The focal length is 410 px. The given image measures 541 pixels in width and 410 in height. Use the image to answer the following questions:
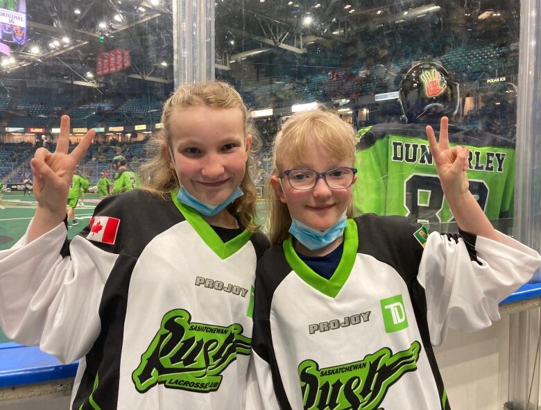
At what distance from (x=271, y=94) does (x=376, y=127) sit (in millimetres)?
522

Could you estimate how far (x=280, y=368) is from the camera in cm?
87

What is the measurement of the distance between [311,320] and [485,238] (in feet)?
1.37

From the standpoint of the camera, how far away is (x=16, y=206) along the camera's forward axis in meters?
1.25

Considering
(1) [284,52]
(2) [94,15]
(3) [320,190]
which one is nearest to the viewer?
(3) [320,190]

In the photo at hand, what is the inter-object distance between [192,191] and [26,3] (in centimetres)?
90

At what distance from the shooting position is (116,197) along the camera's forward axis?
0.91 meters

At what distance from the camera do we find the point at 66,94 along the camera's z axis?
1.34m

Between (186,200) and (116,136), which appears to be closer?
(186,200)

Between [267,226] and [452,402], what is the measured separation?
1358mm

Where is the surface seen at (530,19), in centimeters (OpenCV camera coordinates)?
(120, -85, 188)

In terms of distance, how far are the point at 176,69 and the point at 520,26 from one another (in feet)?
5.29

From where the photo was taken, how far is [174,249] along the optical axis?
0.86 metres

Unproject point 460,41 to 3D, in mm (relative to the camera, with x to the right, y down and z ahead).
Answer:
(935, -807, 2012)

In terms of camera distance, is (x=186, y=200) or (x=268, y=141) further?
(x=268, y=141)

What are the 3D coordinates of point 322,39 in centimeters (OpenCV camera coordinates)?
(23, -75, 186)

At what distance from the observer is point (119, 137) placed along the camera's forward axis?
1.41m

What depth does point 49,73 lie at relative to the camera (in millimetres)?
1315

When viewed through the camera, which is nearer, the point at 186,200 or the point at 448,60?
the point at 186,200

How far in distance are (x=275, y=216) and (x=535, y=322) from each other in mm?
1505

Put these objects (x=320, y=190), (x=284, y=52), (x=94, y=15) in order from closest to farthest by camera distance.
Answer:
1. (x=320, y=190)
2. (x=94, y=15)
3. (x=284, y=52)

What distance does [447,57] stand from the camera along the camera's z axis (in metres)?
1.99

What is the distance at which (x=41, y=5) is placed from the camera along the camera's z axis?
128cm
